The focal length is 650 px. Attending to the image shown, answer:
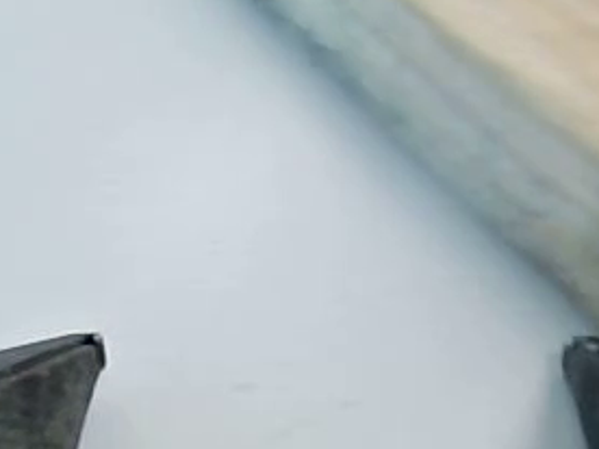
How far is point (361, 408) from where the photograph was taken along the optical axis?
94mm

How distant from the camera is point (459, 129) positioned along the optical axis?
11.1 cm

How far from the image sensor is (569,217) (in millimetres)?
96

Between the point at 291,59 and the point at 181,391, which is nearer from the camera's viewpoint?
the point at 181,391

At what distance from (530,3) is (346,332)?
0.058 meters

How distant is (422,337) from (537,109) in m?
0.037

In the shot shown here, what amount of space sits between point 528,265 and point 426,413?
0.031m

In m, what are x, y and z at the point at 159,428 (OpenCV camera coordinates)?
(-0.021, 0.030, 0.095)

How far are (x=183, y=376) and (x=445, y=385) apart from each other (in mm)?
40

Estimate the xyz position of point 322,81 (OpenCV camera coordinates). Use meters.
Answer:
(0.005, -0.029, 0.137)

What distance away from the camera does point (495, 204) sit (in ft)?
0.360

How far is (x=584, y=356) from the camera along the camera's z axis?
0.089m

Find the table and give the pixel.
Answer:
(252, 220)

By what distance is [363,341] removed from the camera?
0.100 m

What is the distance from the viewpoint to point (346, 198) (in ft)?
0.382

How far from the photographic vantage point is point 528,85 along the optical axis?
94 millimetres
